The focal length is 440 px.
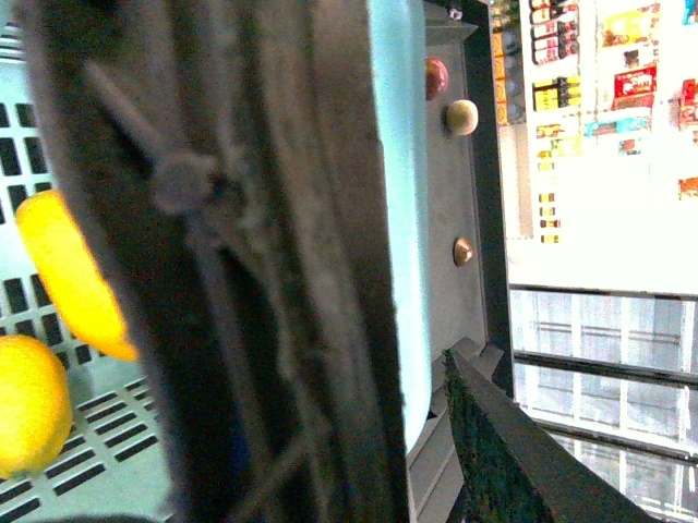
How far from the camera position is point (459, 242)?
0.975m

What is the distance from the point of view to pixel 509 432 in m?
0.076

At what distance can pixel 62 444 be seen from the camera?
10.26 inches

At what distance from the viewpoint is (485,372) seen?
1.070 metres

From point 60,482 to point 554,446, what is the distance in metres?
0.265

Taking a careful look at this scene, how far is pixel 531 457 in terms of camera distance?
0.228 feet

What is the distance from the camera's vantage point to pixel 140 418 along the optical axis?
283 mm

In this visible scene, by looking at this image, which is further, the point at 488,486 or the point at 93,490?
the point at 93,490

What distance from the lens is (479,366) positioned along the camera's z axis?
1.076 m

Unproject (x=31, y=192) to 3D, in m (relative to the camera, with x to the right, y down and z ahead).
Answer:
(-0.200, -0.047, 0.271)

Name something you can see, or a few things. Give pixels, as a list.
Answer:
- mango (75, 272)
- handle (273, 272)

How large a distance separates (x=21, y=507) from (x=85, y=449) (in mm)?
41

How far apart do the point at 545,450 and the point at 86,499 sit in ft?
0.808

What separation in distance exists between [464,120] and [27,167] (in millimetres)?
824

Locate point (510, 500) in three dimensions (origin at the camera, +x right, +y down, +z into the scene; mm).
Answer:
(27, 38, 71)

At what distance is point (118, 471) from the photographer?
242 mm
